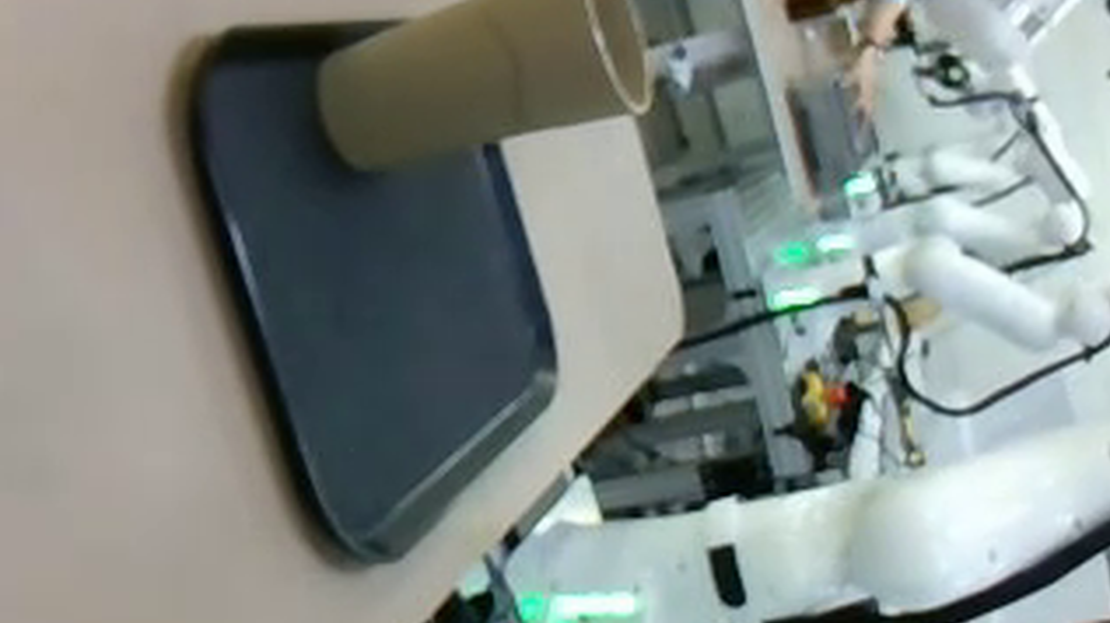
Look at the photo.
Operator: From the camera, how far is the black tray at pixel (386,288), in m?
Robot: around 0.685 m
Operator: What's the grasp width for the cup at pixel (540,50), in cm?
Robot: around 7.2 cm
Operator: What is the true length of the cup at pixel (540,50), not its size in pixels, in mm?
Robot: around 171 mm
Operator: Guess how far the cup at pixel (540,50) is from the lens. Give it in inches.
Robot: around 23.4 in
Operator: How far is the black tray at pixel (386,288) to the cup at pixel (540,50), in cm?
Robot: around 16.3 cm
